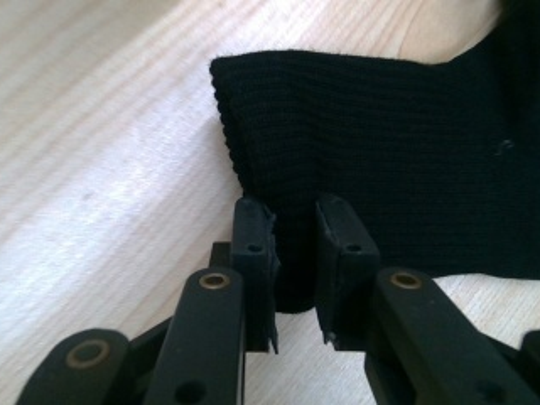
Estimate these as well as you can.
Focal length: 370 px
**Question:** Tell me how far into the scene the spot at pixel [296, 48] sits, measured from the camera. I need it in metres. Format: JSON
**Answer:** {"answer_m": 0.130}

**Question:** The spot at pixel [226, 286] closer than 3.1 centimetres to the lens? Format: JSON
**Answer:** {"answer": false}

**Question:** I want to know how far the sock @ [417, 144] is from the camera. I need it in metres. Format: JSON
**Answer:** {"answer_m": 0.117}

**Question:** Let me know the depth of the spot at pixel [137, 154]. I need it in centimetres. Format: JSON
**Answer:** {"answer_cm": 11.7}

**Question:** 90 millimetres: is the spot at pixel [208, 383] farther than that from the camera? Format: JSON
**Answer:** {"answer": false}

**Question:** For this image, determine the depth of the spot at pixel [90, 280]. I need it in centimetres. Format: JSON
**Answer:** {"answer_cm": 11.1}

